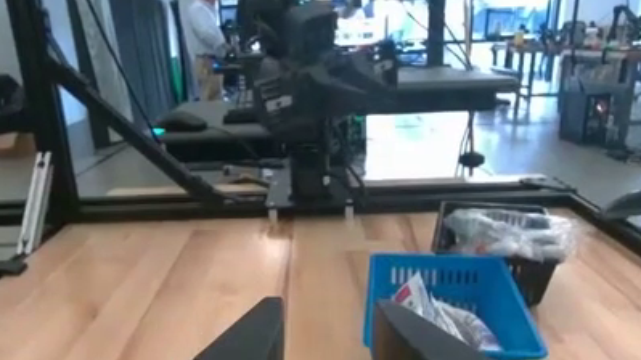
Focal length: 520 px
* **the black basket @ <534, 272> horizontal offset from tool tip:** 21 cm right
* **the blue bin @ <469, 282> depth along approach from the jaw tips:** 30 cm
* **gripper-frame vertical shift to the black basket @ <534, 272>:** 14 cm down
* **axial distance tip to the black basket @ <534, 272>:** 32 cm
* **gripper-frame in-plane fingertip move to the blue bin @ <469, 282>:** 14 cm right, 14 cm down
